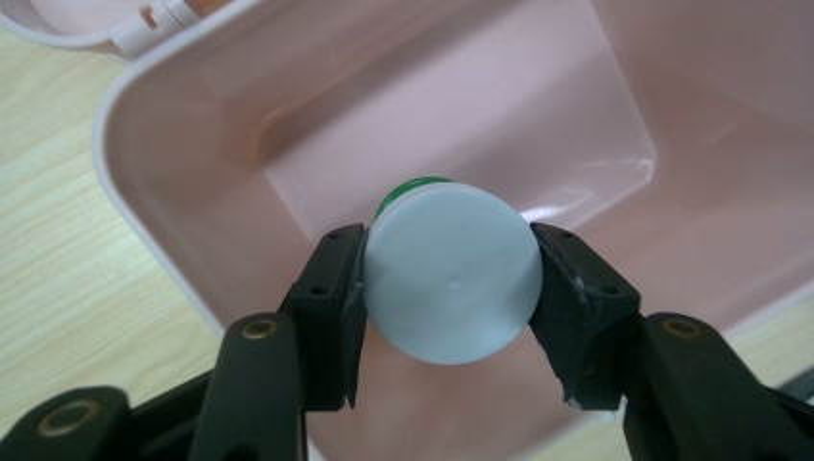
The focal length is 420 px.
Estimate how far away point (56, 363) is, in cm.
24.2
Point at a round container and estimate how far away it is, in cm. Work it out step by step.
Location: (454, 264)
Edge pixels: (422, 359), (479, 188)
Apparent size = sqrt((479 - 422)**2 + (359 - 188)**2) = 180 px
True size ~ 4.1 cm
Distance from the camera = focal length * true size / apparent size = 420 * 4.1 / 180 = 9.6 cm
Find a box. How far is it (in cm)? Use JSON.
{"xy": [622, 116], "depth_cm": 24.4}
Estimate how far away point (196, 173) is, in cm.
15.5
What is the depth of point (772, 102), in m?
0.173
